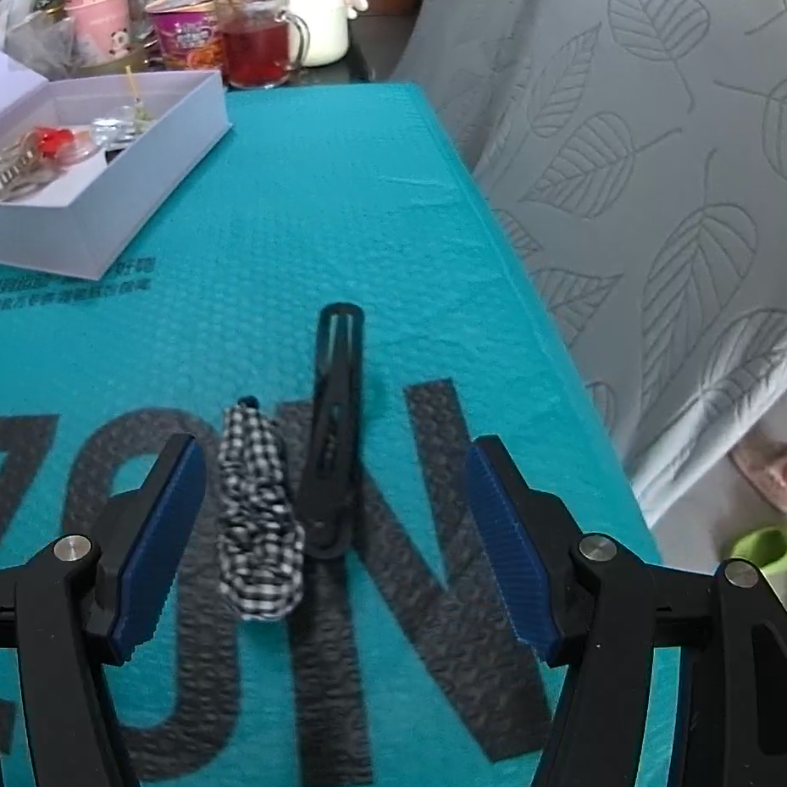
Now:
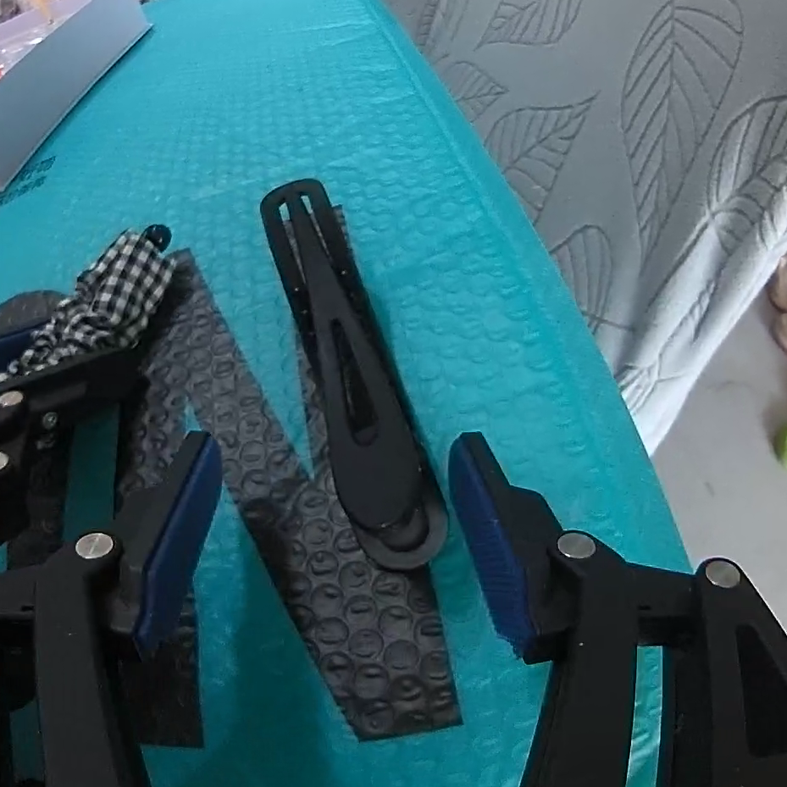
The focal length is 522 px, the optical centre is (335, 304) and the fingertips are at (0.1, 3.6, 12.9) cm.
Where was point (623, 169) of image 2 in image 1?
[636, 341]
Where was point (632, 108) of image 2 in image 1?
[652, 292]
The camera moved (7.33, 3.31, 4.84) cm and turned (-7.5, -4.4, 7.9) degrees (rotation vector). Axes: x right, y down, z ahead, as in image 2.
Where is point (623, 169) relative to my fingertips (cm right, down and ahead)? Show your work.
Same point in image 1: (636, 341)
Lens distortion: too large to triangulate
Estimated depth ~ 27.4 cm
Right of the camera ~ 17.4 cm
Down from the camera ~ -8.2 cm
From the fingertips = (right, down, depth) - fingertips = (17.4, -8.2, 27.4) - (0.1, 3.6, 12.9) = (17.3, -11.8, 14.5) cm
Would the fingertips close on that exact spot? no
